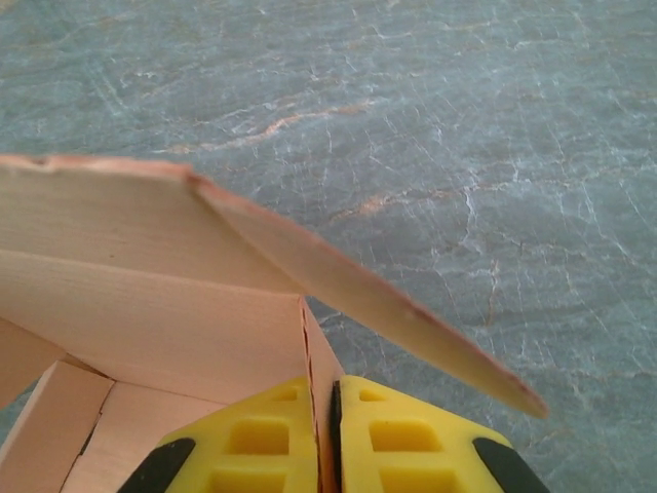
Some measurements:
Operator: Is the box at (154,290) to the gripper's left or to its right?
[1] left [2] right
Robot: [1] left
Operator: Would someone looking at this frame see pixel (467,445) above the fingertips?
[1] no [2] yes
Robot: [1] no
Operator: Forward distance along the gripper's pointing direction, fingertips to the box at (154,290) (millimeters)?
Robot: 14 mm
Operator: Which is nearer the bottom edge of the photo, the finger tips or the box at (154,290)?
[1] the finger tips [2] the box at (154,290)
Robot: [1] the finger tips
